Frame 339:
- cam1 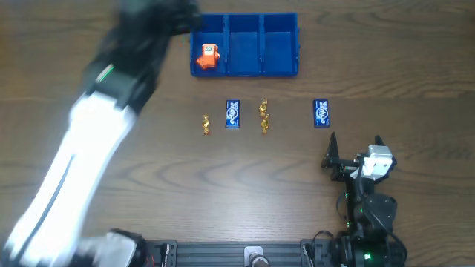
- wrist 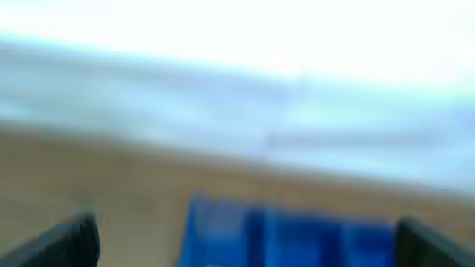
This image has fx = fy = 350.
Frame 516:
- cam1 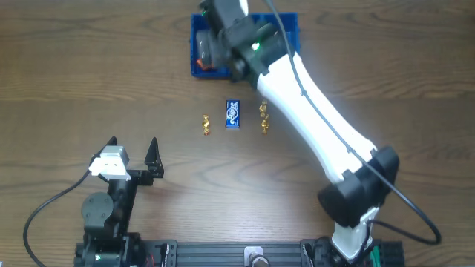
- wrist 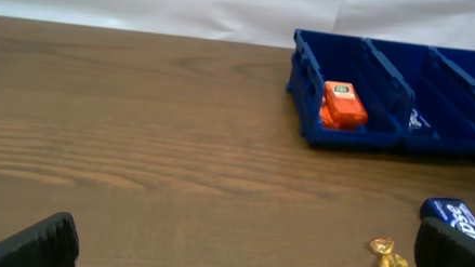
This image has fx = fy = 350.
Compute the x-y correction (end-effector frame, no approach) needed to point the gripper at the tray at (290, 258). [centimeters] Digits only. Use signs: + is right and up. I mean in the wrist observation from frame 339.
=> 6.2, -32.6
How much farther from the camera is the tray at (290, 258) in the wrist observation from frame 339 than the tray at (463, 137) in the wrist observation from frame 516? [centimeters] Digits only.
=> 6.8
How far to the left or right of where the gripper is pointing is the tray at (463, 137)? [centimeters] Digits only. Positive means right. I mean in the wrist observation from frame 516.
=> 25.8
